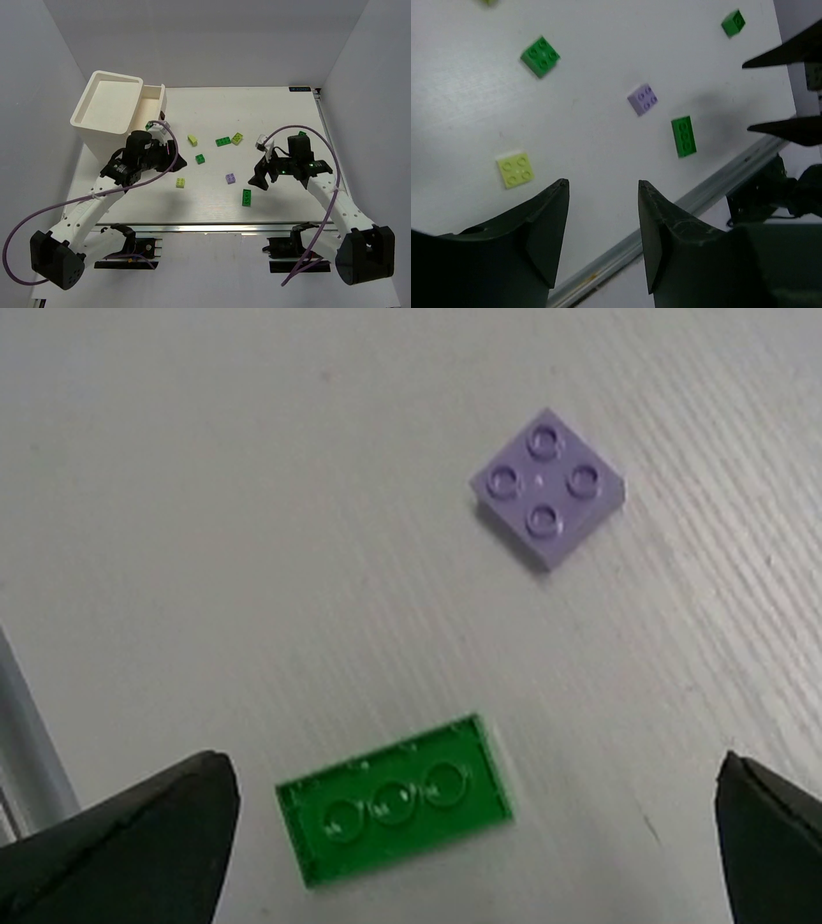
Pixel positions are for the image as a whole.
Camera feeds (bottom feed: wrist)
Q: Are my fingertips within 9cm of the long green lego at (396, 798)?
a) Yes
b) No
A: b
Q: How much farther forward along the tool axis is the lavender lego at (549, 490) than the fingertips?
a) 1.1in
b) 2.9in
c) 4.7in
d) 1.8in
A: c
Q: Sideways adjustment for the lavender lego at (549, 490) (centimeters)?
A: 1.6cm to the right.
